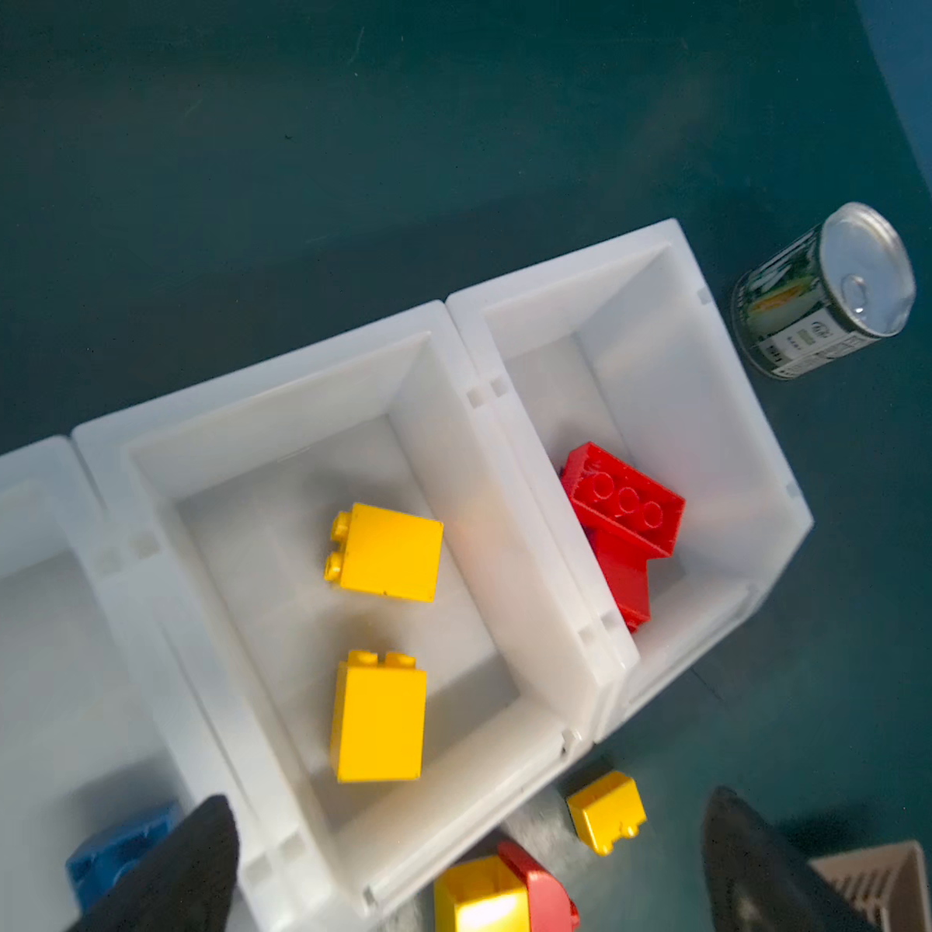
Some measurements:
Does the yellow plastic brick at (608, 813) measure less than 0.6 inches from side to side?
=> No
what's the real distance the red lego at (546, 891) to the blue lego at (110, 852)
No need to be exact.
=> 7 inches
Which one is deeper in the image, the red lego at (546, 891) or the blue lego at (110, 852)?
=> The red lego
